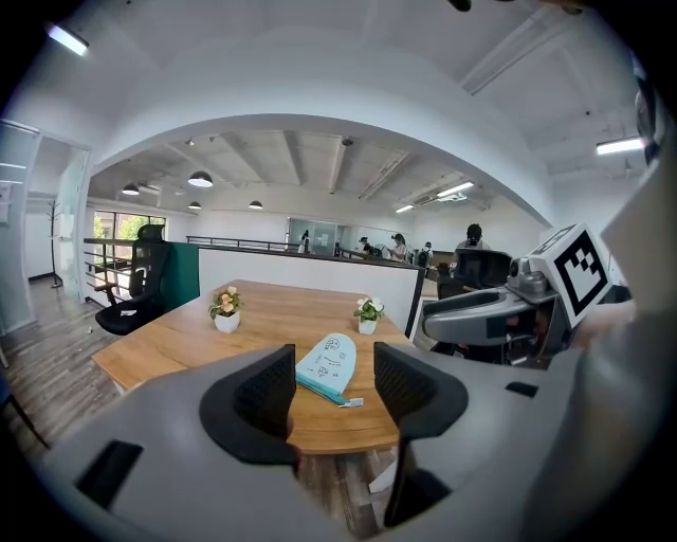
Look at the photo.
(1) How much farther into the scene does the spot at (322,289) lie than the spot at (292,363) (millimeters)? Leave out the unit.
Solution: 1060
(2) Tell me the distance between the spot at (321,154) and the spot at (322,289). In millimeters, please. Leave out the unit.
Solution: 4129
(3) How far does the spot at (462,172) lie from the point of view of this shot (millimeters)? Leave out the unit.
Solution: 1388
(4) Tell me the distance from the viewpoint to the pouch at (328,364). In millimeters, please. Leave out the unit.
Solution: 367
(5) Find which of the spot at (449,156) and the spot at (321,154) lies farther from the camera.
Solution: spot at (321,154)
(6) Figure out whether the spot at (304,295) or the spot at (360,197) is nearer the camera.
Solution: spot at (304,295)
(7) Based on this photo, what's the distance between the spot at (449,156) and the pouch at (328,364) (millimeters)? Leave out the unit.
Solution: 1960
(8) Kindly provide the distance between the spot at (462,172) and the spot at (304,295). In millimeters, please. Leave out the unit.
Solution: 2123
